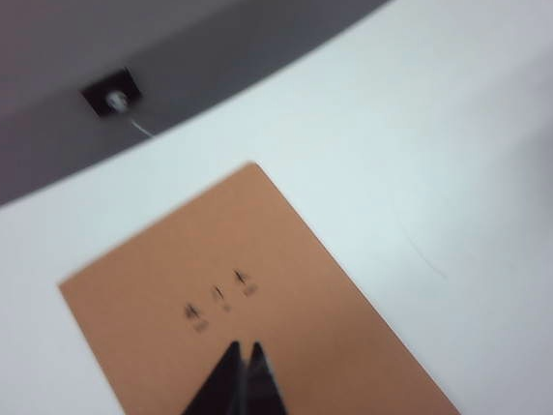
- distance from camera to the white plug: 80.9 cm.
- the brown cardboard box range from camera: 32.7 cm.
